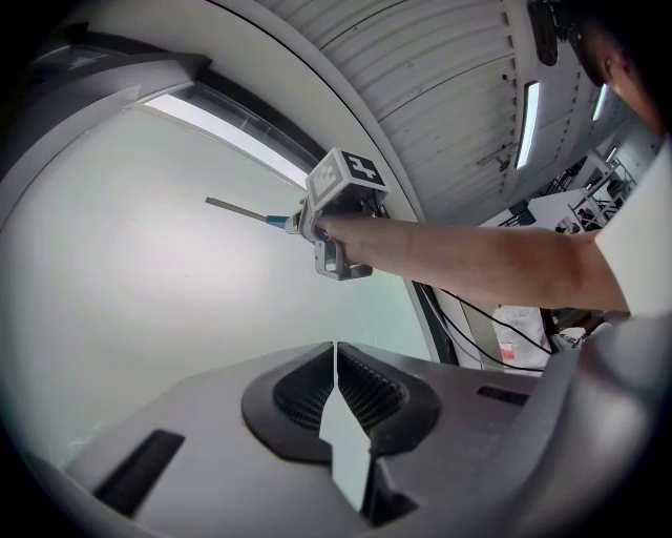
[INFO] the spot at pixel x=341, y=414 observed depth (inches): 10
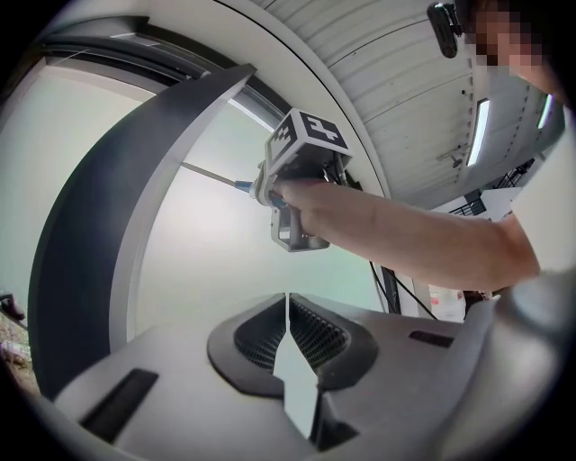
[INFO] the spot at pixel x=198, y=343 observed depth (inches): 6
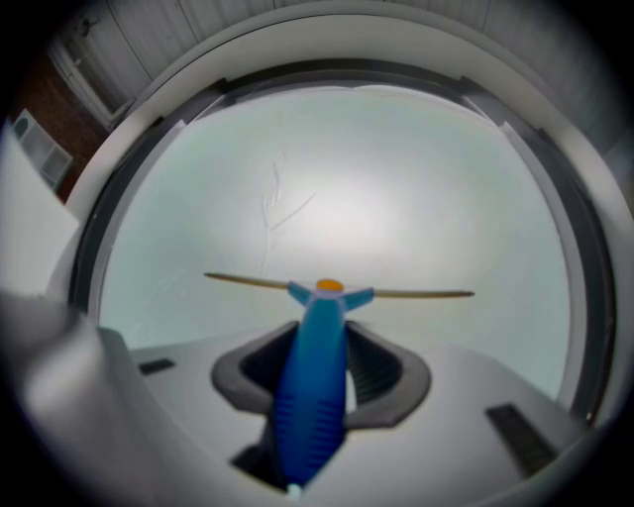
[INFO] the spot at pixel x=220, y=308 observed depth (inches): 7
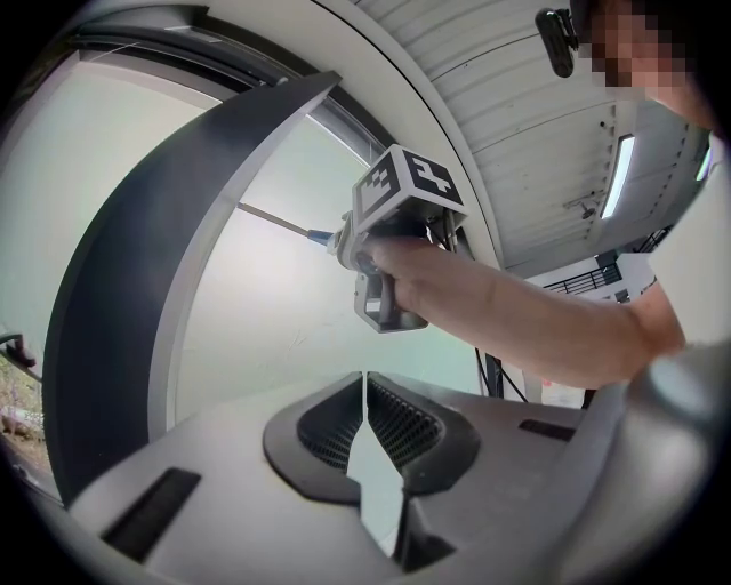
[INFO] the spot at pixel x=462, y=159 observed depth (inches): 42
